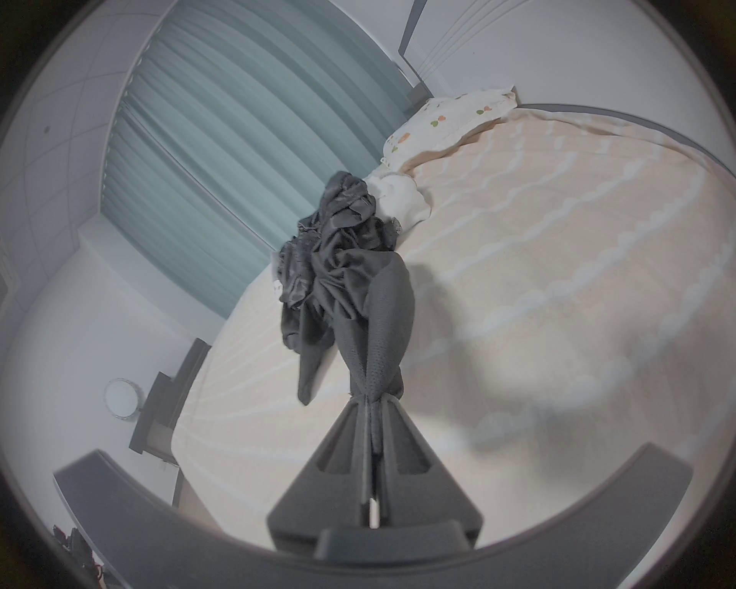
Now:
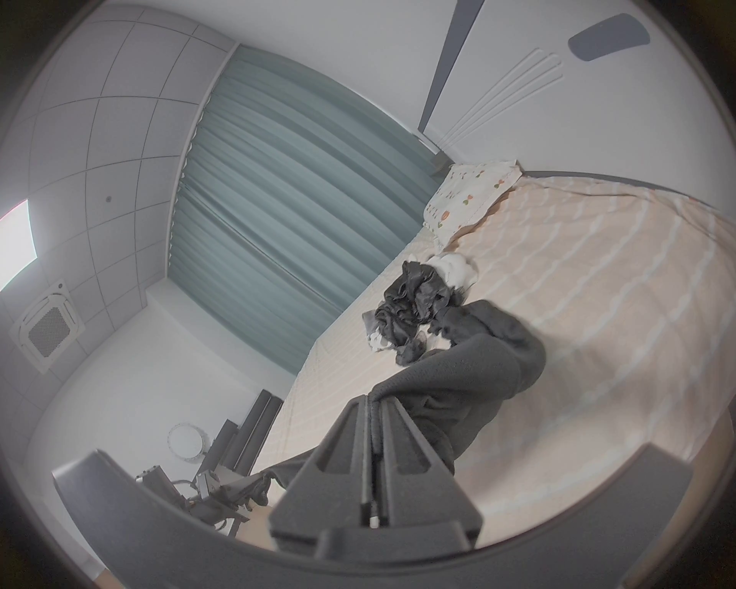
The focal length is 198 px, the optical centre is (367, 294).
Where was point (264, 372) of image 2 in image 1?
[199, 319]
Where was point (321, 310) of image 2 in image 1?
[258, 252]
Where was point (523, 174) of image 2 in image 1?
[520, 106]
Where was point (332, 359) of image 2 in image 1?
[251, 309]
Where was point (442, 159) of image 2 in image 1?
[420, 93]
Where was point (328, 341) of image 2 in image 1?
[256, 287]
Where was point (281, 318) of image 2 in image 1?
[215, 259]
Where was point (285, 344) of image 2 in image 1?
[220, 289]
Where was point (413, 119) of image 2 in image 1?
[394, 39]
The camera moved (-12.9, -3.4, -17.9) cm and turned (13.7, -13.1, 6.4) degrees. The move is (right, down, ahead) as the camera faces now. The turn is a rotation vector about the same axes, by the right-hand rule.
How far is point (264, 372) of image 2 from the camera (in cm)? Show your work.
Match in image 1: (199, 319)
Lens distortion: too large to triangulate
Depth by eye ≈ 270.4 cm
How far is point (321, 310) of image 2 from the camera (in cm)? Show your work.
Match in image 1: (258, 252)
Lens distortion: too large to triangulate
Depth by eye ≈ 220.5 cm
